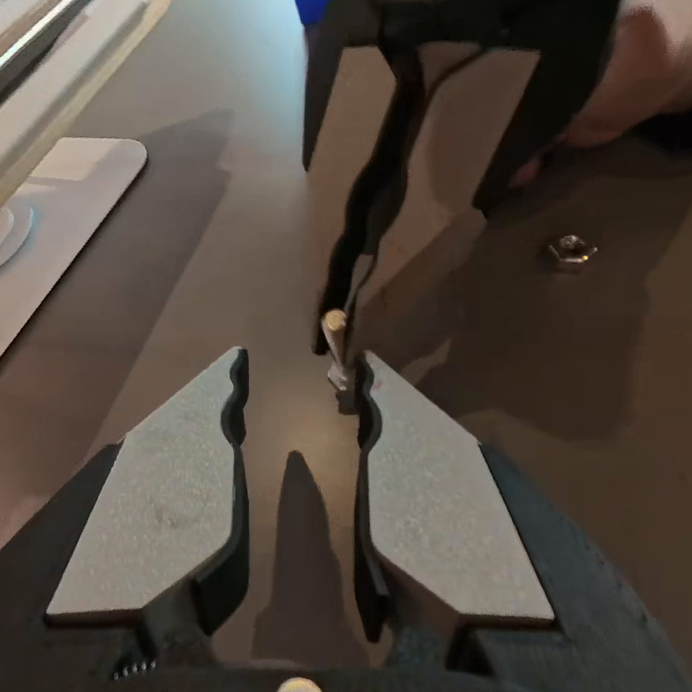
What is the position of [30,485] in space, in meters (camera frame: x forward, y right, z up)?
(0.183, -0.143, -0.063)

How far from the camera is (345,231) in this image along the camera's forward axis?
0.520 ft

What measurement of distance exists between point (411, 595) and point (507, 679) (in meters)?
0.015

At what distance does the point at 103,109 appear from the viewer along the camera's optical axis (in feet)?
1.207

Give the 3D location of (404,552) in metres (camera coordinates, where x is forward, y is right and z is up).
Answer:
(0.069, 0.009, -0.033)

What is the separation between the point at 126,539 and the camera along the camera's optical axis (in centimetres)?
6.7

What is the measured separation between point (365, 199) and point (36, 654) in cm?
15.4

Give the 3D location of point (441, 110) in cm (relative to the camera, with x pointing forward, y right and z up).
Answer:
(14.6, 2.7, 6.9)

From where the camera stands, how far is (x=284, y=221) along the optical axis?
259mm

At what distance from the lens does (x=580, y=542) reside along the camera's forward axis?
74 millimetres

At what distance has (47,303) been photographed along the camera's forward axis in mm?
249

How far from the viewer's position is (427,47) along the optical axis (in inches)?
6.38

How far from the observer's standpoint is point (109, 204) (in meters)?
0.287

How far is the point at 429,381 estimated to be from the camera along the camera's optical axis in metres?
0.189
